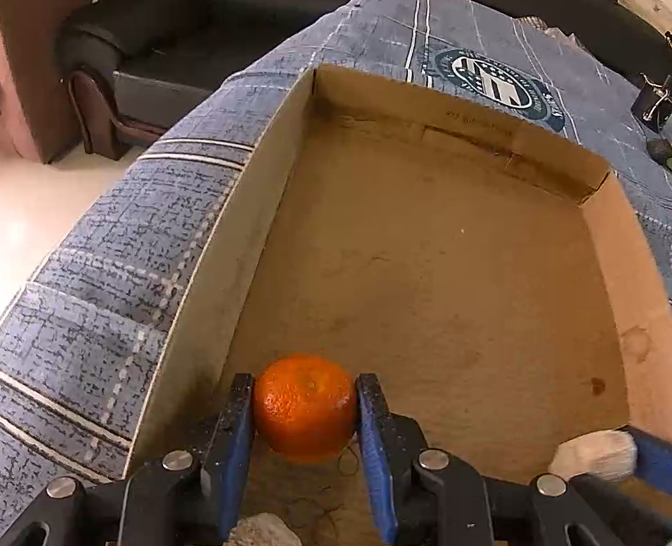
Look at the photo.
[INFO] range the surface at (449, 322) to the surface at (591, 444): 3.0 inches.
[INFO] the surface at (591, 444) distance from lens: 4.1 inches.
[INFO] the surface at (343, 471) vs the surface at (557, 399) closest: The surface at (343, 471).
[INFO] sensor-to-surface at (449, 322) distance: 6.2 inches.
